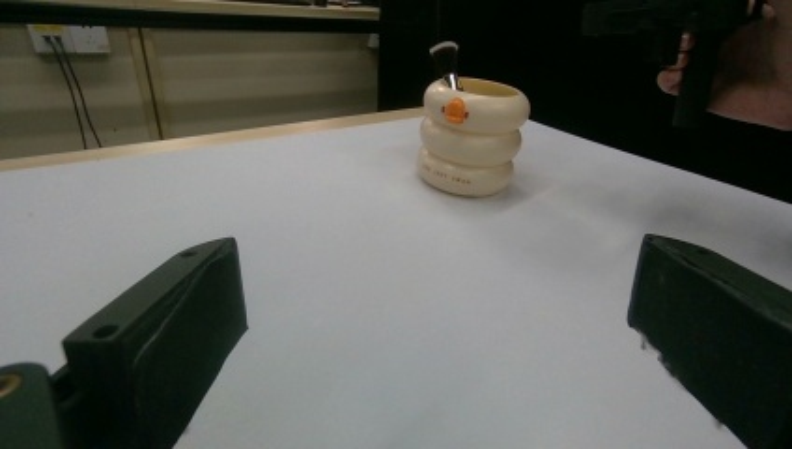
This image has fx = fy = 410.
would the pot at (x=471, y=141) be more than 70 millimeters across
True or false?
True.

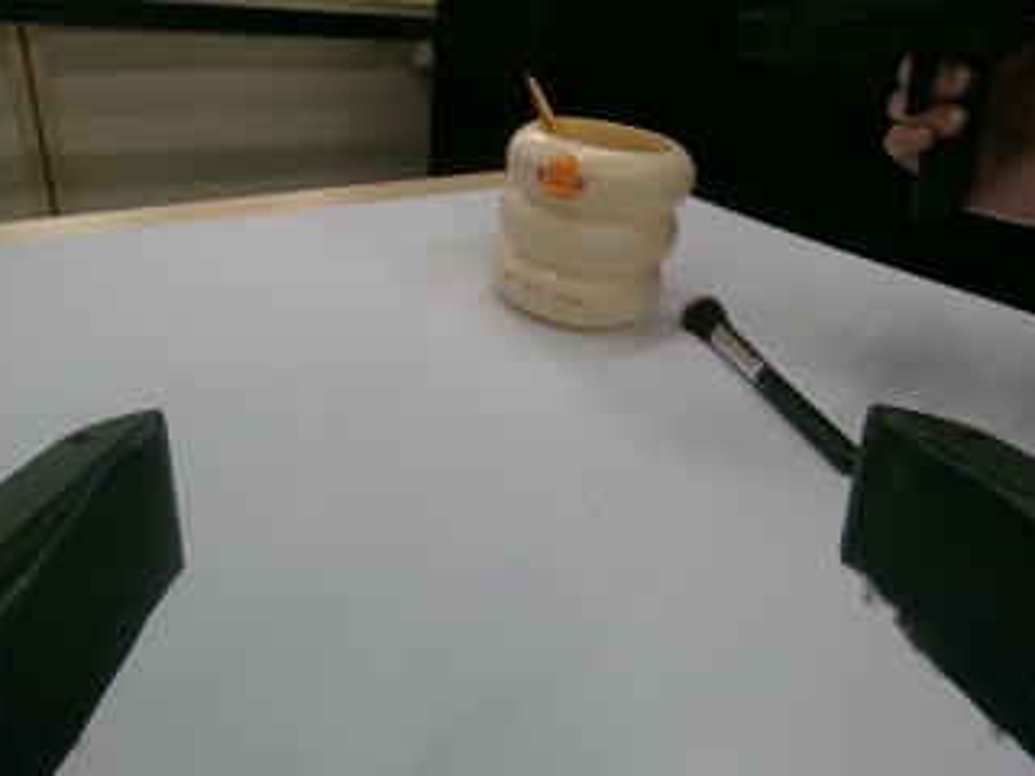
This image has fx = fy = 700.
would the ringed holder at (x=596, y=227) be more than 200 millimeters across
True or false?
False.

